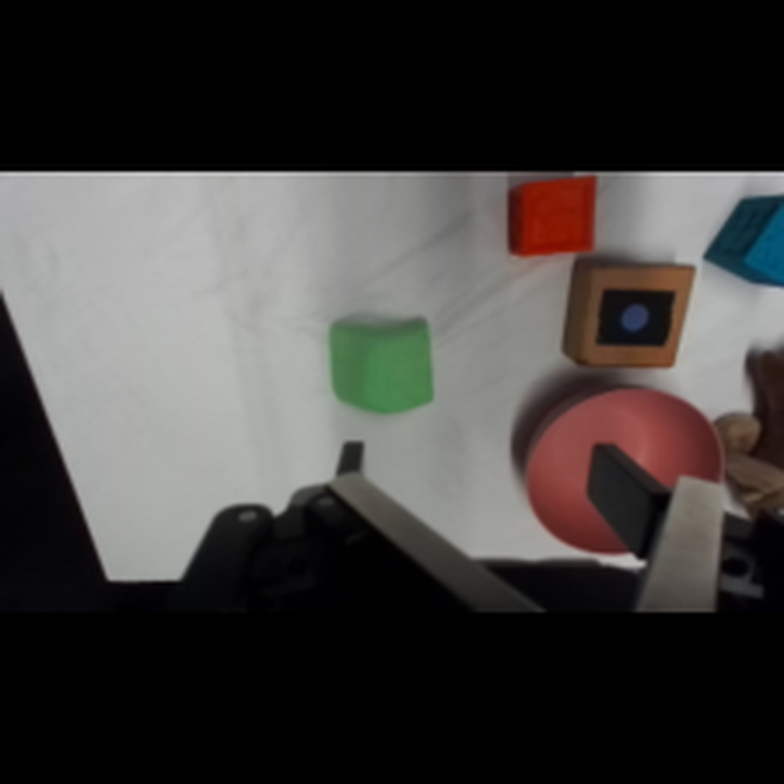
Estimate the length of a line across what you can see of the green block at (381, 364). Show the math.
True size ≈ 10.0 cm
Edge pixels: (330, 364), (432, 364)
Size in pixels = 432 - 330 = 102 px
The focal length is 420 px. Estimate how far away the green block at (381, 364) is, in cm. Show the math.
Distance from the camera = focal length * true size / size in pixels = 420 * 10.0 / 102 = 41.2 cm
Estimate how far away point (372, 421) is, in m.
0.453
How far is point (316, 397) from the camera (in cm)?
44.6
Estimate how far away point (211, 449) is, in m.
0.473
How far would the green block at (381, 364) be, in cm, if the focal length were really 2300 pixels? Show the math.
Distance from the camera = focal length * true size / size in pixels = 2300 * 10.0 / 102 = 225.5 cm
